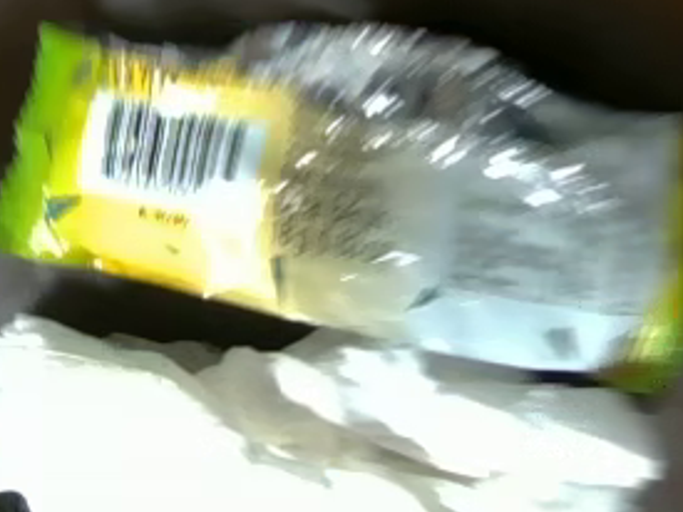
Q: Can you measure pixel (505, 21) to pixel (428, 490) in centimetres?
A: 8.9 cm
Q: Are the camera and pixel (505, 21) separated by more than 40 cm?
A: no
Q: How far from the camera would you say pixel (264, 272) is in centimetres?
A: 14.1 cm
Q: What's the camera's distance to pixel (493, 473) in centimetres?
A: 14.2 cm
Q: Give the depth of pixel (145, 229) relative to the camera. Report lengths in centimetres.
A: 14.5 cm
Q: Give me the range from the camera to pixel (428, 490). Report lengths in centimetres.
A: 14.4 cm
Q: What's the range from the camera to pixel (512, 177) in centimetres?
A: 13.7 cm
